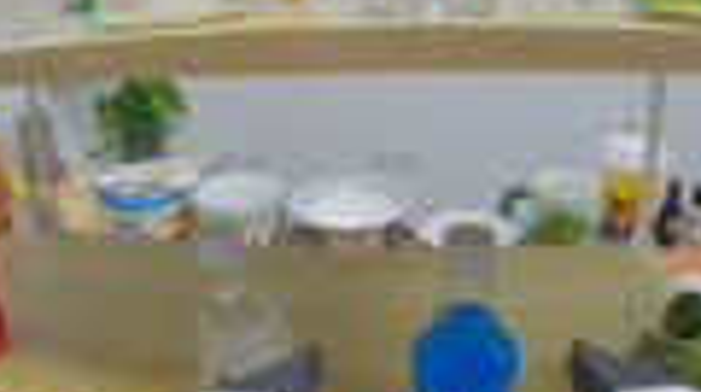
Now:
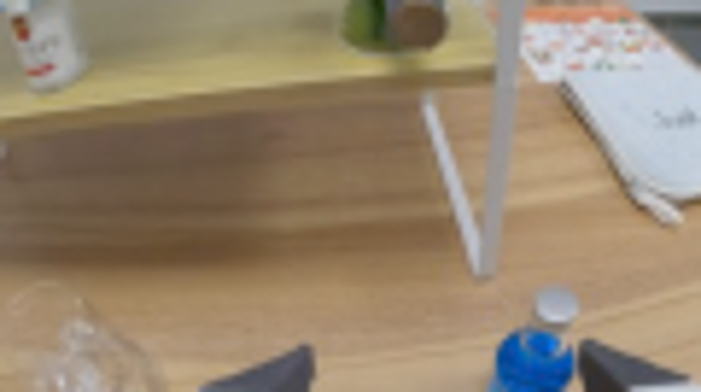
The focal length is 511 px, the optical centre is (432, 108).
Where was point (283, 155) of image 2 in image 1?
out of view
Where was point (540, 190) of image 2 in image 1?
out of view
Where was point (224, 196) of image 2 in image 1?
out of view
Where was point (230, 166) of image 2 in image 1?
out of view
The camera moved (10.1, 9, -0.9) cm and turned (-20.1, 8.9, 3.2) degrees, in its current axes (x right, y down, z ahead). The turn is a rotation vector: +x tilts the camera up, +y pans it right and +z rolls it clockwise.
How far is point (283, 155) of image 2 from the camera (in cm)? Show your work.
Same point in image 1: out of view, so can't triangulate
Estimated depth ≈ 42.6 cm
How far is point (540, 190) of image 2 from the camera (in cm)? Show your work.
Same point in image 1: out of view, so can't triangulate
Estimated depth ≈ 39.2 cm
